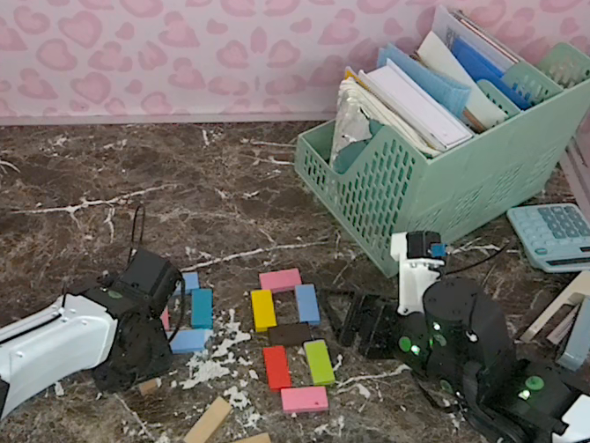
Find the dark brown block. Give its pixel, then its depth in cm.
(282, 334), 94.9 cm
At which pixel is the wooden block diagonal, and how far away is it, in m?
(197, 437), 0.859 m
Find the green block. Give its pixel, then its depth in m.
(317, 352), 0.923 m
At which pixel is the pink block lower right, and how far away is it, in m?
(299, 400), 0.888 m
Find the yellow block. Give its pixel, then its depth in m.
(262, 299), 0.986 m
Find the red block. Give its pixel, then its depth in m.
(277, 363), 0.922 m
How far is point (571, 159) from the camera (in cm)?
119.9
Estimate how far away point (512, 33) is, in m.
1.141
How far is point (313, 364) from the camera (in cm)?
92.3
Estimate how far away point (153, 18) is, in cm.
111.5
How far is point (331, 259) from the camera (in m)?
1.043
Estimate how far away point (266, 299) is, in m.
0.985
